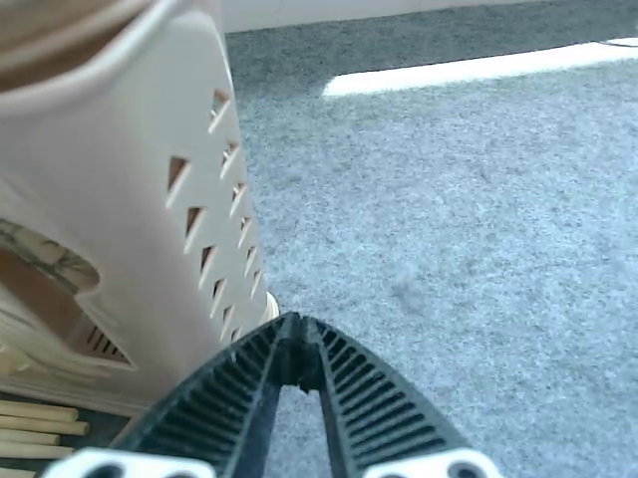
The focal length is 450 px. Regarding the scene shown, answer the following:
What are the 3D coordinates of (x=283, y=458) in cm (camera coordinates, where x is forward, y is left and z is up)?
(17.6, 1.9, -8.6)

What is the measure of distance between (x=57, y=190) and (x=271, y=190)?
7.77 inches

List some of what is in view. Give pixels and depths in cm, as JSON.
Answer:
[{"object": "carpet", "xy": [478, 199], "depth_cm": 26.8}]

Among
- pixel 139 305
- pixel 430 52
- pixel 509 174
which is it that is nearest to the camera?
pixel 139 305

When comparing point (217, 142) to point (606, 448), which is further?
point (606, 448)

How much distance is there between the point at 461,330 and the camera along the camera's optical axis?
21.2cm

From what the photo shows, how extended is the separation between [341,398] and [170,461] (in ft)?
0.107

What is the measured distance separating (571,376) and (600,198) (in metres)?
0.124

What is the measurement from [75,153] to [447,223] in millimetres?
212

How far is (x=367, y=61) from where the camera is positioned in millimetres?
372

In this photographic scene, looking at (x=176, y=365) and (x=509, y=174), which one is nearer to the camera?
(x=176, y=365)

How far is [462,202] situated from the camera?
26.7cm

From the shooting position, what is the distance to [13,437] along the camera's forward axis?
17.8cm

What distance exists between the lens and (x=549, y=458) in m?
0.175

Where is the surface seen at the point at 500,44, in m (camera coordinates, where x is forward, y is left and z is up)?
(0.389, -0.146, 0.168)

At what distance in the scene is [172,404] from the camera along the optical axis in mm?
83

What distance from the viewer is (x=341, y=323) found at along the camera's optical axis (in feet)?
0.703

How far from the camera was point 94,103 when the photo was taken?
70 millimetres
